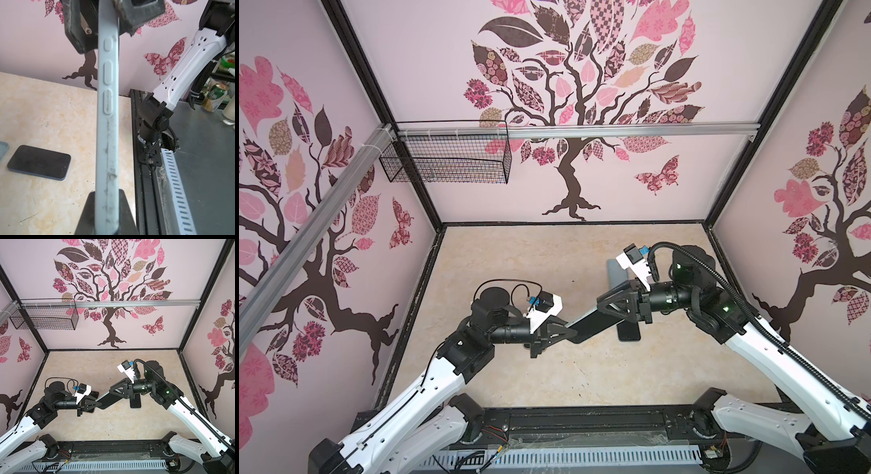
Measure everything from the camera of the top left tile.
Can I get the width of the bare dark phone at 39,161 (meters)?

0.071 meters.

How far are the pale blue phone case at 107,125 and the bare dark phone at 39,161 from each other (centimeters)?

38.5 centimeters.

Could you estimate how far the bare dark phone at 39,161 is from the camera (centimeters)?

39.7 centimeters.

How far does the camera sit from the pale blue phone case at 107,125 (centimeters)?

7.1 centimeters.

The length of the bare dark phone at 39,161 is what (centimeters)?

14.9 centimeters.

